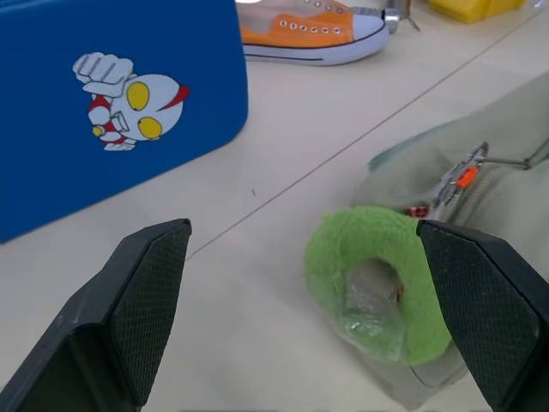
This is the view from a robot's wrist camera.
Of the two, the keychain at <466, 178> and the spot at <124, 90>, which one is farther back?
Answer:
spot at <124, 90>
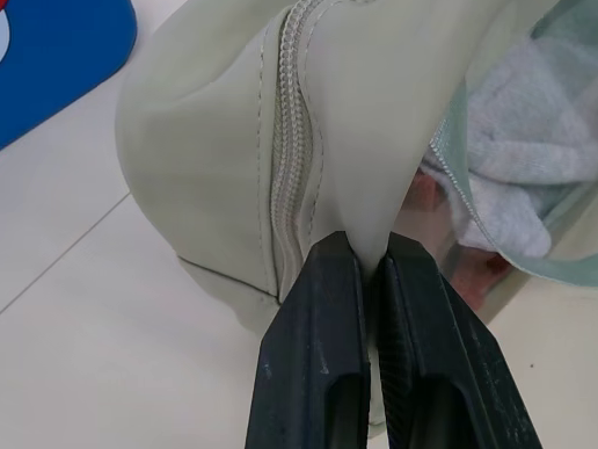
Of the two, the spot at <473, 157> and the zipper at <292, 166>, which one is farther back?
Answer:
spot at <473, 157>
